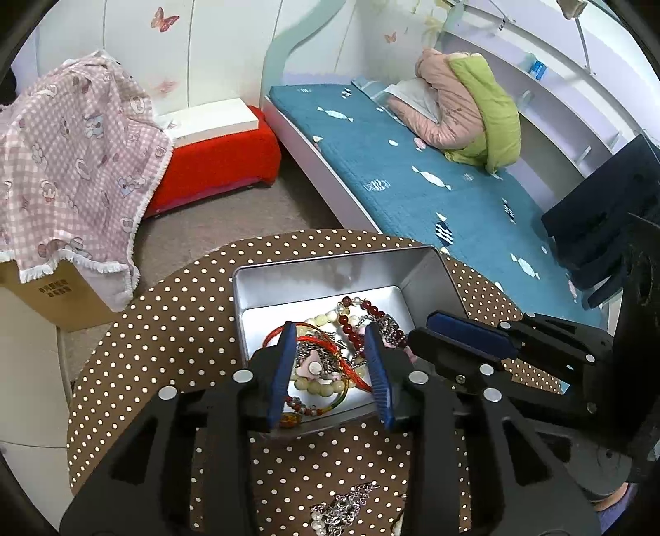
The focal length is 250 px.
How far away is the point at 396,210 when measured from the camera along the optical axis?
720 mm

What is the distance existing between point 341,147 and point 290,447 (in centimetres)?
89.1

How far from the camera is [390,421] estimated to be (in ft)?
0.213

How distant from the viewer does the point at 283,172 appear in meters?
1.327

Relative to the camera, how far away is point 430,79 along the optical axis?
2.983 feet

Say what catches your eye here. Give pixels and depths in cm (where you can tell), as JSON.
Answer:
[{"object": "silver tin", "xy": [326, 272], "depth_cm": 16.6}, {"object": "silver beaded chain", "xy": [335, 507]}, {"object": "cardboard box", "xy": [45, 297]}, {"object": "red cord", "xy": [313, 338]}, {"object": "round dotted tabletop", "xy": [165, 326], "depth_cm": 16.6}]

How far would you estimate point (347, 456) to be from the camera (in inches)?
5.76

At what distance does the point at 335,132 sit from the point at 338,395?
94.7 centimetres

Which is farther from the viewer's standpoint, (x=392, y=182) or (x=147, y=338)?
(x=392, y=182)

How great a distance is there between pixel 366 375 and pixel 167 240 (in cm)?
109.5

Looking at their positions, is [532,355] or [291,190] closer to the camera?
[532,355]

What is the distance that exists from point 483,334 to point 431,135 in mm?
1147

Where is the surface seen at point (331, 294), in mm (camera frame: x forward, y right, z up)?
(201, 1, -23)

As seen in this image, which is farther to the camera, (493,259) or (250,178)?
(250,178)

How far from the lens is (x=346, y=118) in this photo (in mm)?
979

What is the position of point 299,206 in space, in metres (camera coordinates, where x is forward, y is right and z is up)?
(1.225, -0.150, 0.293)

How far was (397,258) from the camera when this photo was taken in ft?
0.584

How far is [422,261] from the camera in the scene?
18.9 cm
